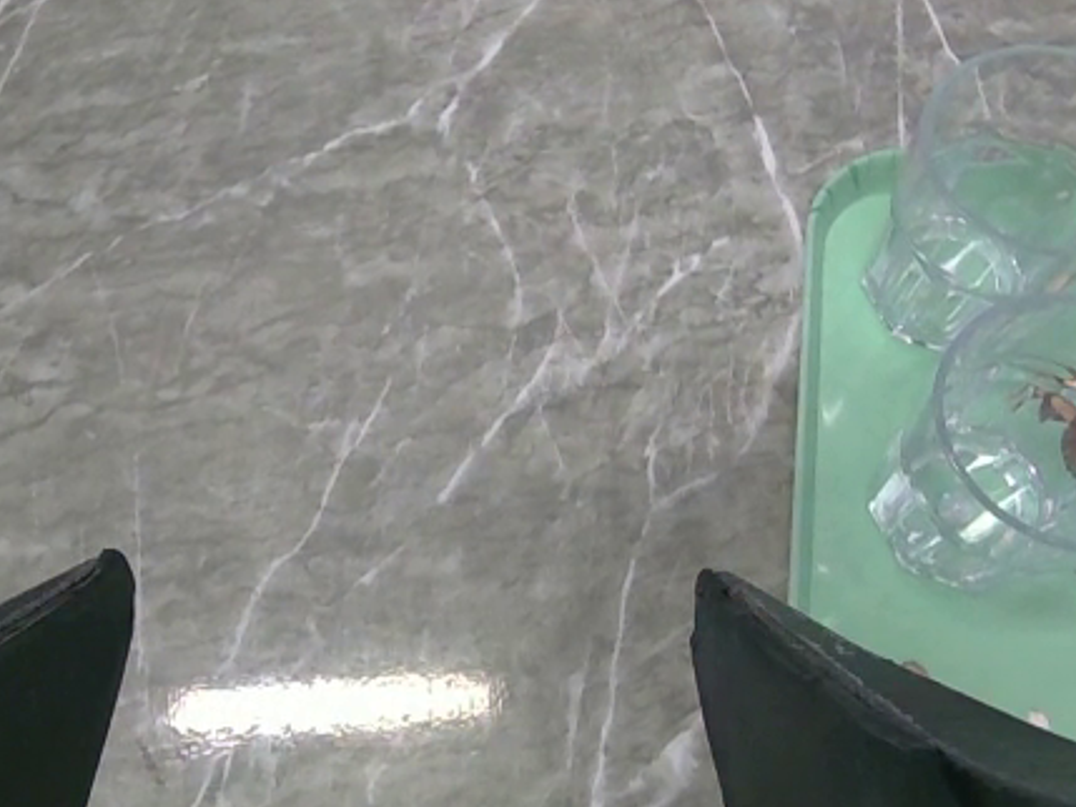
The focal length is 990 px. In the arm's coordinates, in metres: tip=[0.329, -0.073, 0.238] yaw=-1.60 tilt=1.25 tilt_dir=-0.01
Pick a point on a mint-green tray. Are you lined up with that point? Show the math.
Mint-green tray: at (1049, 647)
Where the gripper would land if lowered straight down: (458, 745)
Gap right in the image: about 0.214 m
Gap up in the image: about 0.035 m
Image right, in the arm's axes = (cos(yaw), sin(yaw)) = (cos(-1.60), sin(-1.60)) = (-0.029, -1.000)
Image up, in the arm's axes = (-sin(yaw), cos(yaw)) = (1.000, -0.029)
Move = gap right * image right + gap up * image up = 0.214 * (-0.029, -1.000) + 0.035 * (1.000, -0.029) = (0.029, -0.215) m
Target = tip + move = (0.329, -0.073) + (0.029, -0.215) = (0.358, -0.288) m
Distance to move = sqrt(0.029^2 + (-0.215)^2) = 0.217 m
Lined up (within 0.02 m)? 0.217 >= 0.02, so no
